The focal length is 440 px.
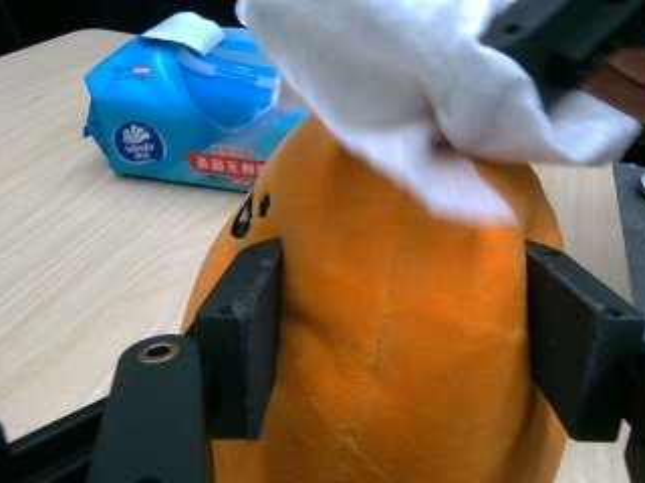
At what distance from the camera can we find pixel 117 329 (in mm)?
219

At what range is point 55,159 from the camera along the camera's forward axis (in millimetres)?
331

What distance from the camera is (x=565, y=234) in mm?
265

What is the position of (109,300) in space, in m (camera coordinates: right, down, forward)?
(-0.108, 0.030, 0.233)

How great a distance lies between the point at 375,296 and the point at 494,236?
2.4cm

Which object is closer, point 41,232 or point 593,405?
point 593,405

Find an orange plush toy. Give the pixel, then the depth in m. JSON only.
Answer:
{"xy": [385, 333], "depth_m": 0.078}

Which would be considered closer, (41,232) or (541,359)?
(541,359)

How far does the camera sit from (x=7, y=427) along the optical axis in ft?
0.606

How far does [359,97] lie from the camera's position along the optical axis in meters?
0.081

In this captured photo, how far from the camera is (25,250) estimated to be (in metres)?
0.261

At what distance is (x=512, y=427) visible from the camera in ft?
0.262

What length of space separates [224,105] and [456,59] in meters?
0.215

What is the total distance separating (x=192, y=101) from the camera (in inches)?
10.44

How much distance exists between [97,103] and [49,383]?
0.548ft

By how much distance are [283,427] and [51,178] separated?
0.990 ft

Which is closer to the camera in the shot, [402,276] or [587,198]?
[402,276]

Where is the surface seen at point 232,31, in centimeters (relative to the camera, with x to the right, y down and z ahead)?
(-6.3, -14.9, 31.4)
